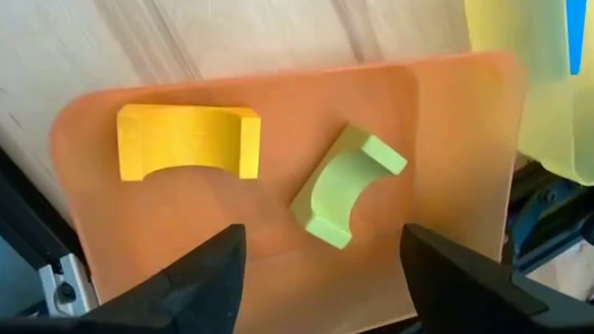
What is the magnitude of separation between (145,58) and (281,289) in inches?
6.05

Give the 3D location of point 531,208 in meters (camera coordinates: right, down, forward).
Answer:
(0.152, 0.027, 0.238)

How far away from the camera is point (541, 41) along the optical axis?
0.170 meters

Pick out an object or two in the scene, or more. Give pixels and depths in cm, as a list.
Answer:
- yellow arch block (188,142): 17.0 cm
- orange tray (137,236): 19.5 cm
- pale green arch block (344,187): 20.8 cm

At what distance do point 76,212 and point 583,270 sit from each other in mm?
397

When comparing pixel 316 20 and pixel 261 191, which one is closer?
pixel 316 20

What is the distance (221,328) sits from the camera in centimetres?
7.7

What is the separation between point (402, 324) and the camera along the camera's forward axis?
10.47 inches

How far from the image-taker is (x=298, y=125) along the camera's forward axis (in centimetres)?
20.6

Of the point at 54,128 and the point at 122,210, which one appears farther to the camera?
the point at 122,210

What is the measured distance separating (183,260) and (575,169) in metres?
0.217

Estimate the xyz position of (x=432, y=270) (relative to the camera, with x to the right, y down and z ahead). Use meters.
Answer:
(0.034, 0.026, 0.092)

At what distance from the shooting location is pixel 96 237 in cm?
13.7

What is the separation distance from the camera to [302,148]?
0.693 feet

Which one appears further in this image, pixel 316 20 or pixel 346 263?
pixel 346 263

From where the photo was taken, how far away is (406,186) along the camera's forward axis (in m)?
0.240

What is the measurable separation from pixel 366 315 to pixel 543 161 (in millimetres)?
129

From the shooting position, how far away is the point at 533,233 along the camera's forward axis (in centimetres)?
26.0
